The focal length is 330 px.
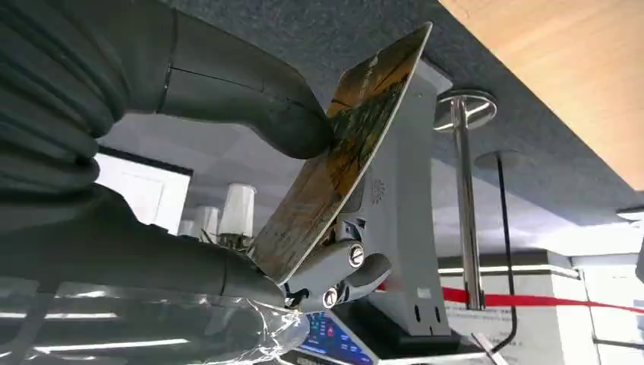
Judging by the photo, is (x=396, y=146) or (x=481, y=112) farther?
(x=481, y=112)

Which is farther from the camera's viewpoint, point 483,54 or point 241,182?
point 241,182

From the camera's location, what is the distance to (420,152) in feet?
4.136

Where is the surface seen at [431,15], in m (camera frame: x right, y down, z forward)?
(0.376, -0.582, 1.123)

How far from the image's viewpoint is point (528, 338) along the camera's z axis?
13.689 feet

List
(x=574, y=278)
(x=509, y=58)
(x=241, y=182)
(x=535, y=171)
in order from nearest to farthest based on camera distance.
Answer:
(x=509, y=58)
(x=535, y=171)
(x=241, y=182)
(x=574, y=278)

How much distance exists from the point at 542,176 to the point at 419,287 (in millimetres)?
1755

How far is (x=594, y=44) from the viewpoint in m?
0.207

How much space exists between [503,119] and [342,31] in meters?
0.990

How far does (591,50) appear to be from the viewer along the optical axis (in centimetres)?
21.2

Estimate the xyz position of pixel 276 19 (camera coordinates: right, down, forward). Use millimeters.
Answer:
(-165, -596, 1180)

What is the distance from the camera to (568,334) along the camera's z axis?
405.7 centimetres

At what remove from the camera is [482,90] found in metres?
1.458

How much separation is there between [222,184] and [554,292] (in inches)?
170.38

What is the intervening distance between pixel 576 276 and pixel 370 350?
511.5 centimetres

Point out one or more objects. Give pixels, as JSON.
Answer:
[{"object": "card", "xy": [342, 152]}]

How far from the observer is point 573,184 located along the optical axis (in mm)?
2348

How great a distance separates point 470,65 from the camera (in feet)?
4.352
